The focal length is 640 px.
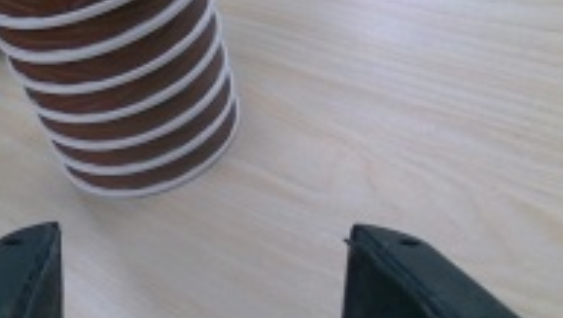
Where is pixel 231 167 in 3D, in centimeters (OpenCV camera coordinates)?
(-2.2, 0.4, 27.3)

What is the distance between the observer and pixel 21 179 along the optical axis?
286 millimetres

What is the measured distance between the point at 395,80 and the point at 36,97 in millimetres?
154

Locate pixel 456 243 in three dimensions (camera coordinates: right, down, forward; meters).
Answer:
(0.058, 0.030, 0.231)

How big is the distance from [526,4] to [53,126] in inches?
8.56

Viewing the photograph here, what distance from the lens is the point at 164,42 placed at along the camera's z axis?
22.9 centimetres

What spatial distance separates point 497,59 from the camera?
297 millimetres

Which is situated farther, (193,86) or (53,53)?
(193,86)

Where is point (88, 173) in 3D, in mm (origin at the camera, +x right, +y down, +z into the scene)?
(-82, 6, 262)

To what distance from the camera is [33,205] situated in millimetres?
273

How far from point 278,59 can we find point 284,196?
0.090 m

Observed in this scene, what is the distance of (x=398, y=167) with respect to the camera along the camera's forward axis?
0.852 feet

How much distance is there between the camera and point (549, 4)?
0.318 metres

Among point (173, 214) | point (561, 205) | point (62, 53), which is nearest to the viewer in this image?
point (62, 53)

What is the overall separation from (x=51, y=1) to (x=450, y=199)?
0.511ft

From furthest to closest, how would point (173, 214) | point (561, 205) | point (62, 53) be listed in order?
point (173, 214) → point (561, 205) → point (62, 53)

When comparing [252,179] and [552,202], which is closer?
[552,202]

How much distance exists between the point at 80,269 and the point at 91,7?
102mm

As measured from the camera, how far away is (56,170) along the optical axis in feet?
0.941

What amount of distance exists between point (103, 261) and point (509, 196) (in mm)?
151

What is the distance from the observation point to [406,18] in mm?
328

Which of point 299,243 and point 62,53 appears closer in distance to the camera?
point 62,53

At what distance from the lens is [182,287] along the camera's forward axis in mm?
230
